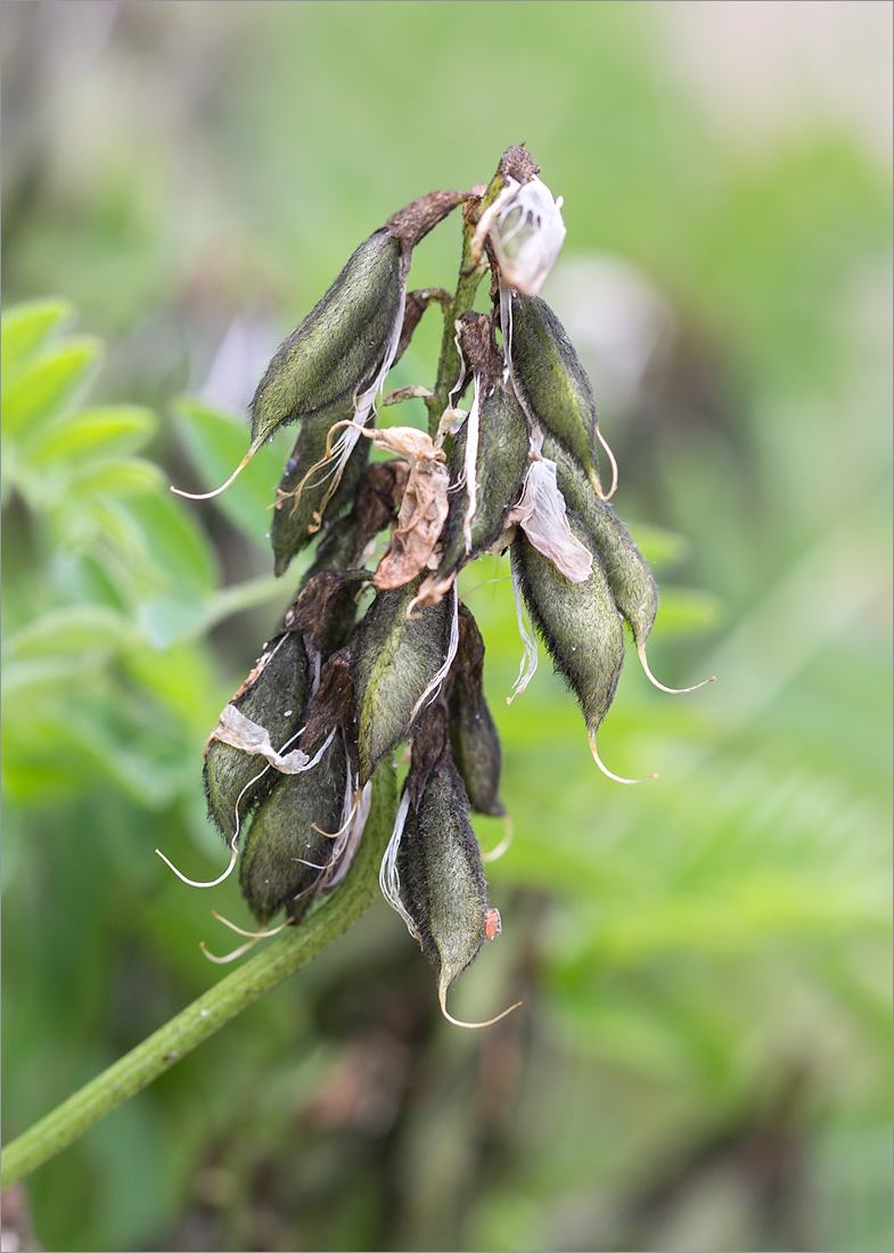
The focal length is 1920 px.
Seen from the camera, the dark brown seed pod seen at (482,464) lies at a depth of 11.2 centimetres.
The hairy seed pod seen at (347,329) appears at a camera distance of 11.6 centimetres.
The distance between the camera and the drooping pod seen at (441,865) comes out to 11.8 centimetres.
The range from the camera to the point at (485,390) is 11.4 centimetres.
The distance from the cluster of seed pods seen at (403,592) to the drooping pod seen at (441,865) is 1.7 centimetres.
